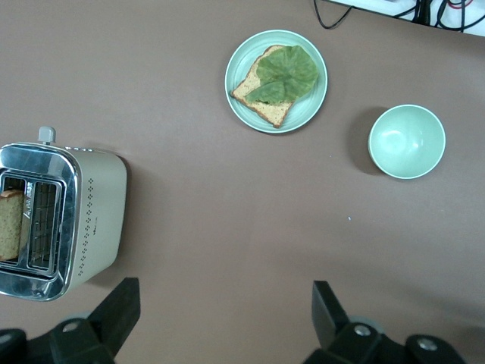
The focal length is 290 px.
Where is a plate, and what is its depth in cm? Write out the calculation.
Location: (307, 105)
Edges: (276, 29), (276, 133)
Size in pixels = 133 − 29 = 104 px
True size ≈ 20.1 cm
Distance from the camera = focal length × true size ÷ size in pixels = 290 × 20.1 ÷ 104 = 56.0 cm
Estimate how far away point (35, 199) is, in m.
0.464
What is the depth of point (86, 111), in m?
0.627
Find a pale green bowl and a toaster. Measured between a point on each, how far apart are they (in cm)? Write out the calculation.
Pale green bowl: pixel (406, 136), depth ≈ 56.7 cm
Toaster: pixel (73, 186), depth ≈ 45.5 cm
Gap across the image ≈ 59.0 cm
Depth gap = 56.7 − 45.5 = 11.2 cm
Straight-line distance = √(gap across the image² + depth gap²) = √(59.0² + 11.2²) = 60.1 cm
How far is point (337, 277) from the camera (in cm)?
61.0
